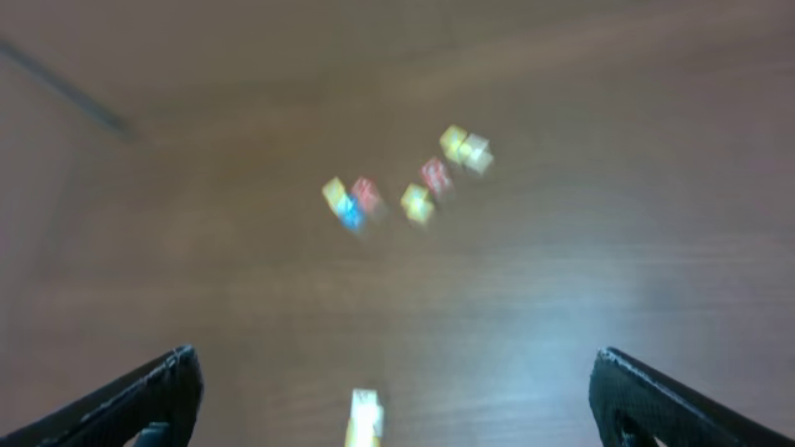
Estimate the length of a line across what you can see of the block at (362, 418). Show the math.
Real size ≈ 3.7 cm
Edge pixels: (350, 417), (383, 421)
Apparent size = √((383 - 350)² + (421 - 417)²) = 33 px
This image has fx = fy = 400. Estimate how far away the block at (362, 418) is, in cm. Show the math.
Distance = focal length · real size / apparent size = 400 · 3.7 / 33 = 44.8 cm
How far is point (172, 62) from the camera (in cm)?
77.0
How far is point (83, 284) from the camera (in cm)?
76.0
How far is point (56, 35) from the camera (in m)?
0.734
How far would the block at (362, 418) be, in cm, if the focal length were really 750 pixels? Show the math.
Distance = focal length · real size / apparent size = 750 · 3.7 / 33 = 84.1 cm
